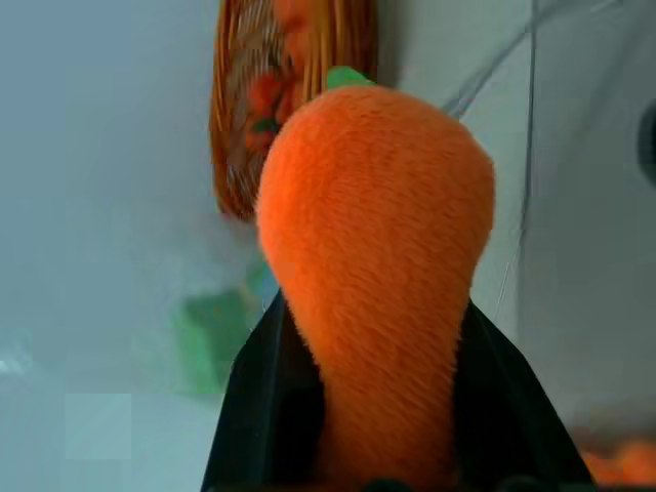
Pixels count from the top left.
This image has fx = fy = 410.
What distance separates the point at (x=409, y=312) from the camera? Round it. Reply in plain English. 6cm or so.
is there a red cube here No.
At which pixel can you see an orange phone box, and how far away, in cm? I can't find the orange phone box in this picture.
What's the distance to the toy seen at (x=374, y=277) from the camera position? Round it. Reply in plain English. Approximately 6cm.
